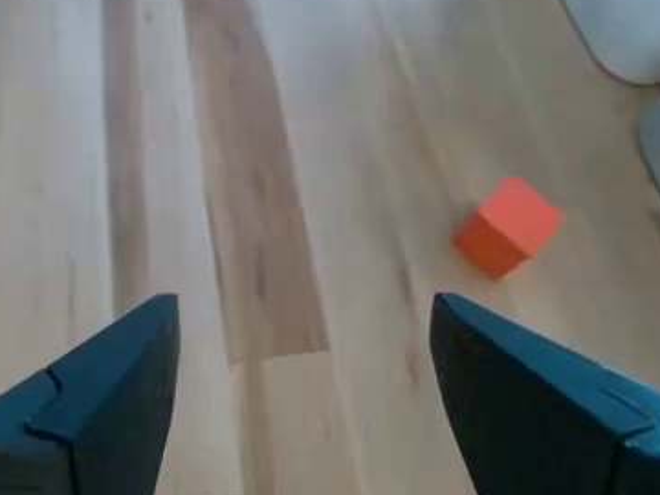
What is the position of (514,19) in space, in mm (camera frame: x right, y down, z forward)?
(108, -137, 363)

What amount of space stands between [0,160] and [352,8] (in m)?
0.21

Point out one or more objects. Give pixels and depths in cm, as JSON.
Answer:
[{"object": "red cube", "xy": [510, 228], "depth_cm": 26.4}]

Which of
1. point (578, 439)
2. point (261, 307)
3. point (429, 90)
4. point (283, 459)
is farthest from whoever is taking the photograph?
point (429, 90)

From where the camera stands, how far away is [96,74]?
0.28m

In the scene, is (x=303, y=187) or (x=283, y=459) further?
(x=303, y=187)

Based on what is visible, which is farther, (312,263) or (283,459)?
(312,263)

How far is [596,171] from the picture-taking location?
0.33m

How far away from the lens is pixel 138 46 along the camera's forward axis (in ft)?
0.97

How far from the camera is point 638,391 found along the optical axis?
2.95 inches

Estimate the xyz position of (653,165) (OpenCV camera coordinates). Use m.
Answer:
(0.167, -0.043, 0.331)

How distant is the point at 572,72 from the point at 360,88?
0.424 feet

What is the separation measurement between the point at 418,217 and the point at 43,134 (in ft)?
0.60

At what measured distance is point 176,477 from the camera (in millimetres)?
219

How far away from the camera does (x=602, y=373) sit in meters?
0.08

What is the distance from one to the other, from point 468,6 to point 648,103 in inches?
4.52

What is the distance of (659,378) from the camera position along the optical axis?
0.928 feet

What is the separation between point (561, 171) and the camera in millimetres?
322
